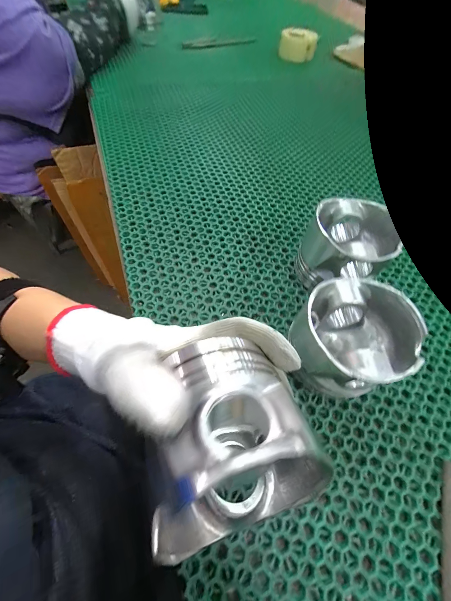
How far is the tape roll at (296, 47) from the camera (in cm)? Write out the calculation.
Opposite edges: (278, 45), (317, 45)
Real span ≈ 11.0 cm
Apparent span = 317 - 278 = 39 px
Focal length ≈ 250 px
Depth = focal length · real span / apparent span = 250 · 11.0 / 39 = 70.5 cm
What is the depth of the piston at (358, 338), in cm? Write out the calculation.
Opposite edges: (288, 334), (427, 334)
Real span ≈ 12.3 cm
Apparent span = 427 - 288 = 139 px
Depth = focal length · real span / apparent span = 250 · 12.3 / 139 = 22.1 cm
